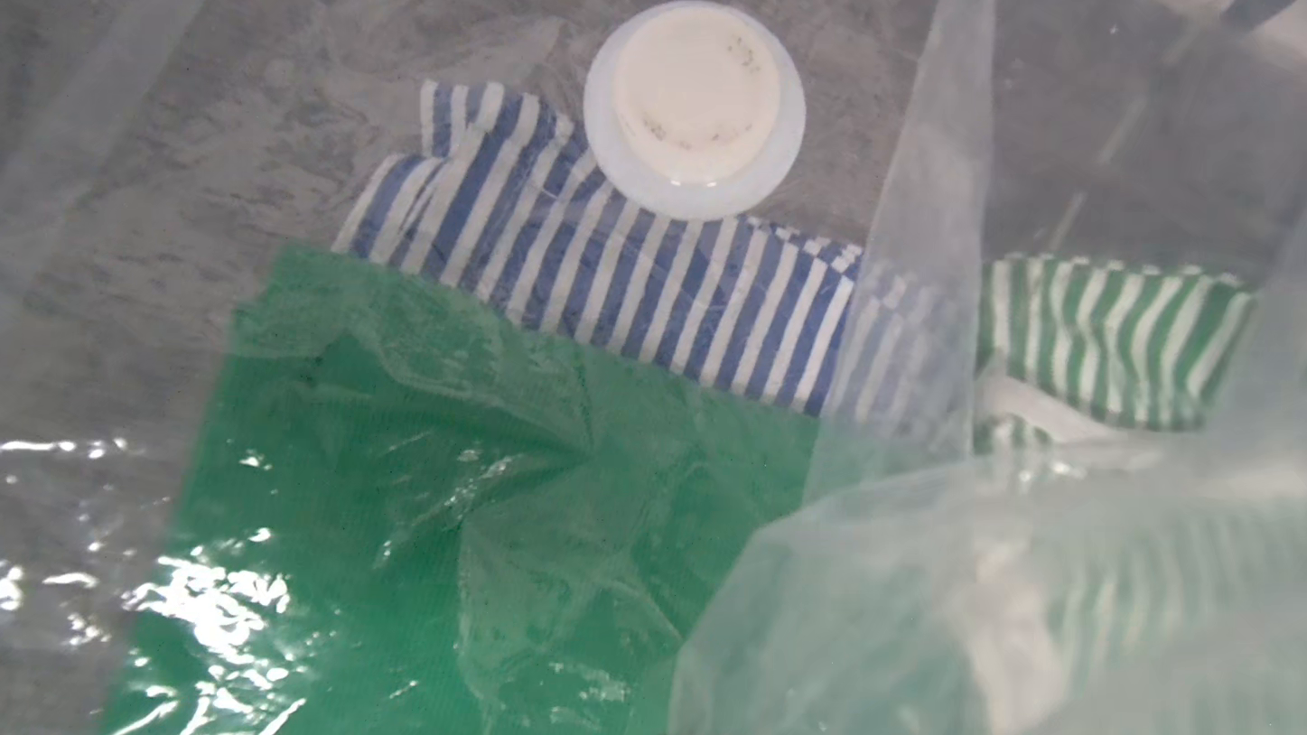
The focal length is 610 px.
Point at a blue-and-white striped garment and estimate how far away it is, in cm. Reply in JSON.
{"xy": [498, 214], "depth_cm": 17.3}
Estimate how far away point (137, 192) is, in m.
0.155
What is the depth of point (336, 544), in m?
0.158
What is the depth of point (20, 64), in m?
0.151
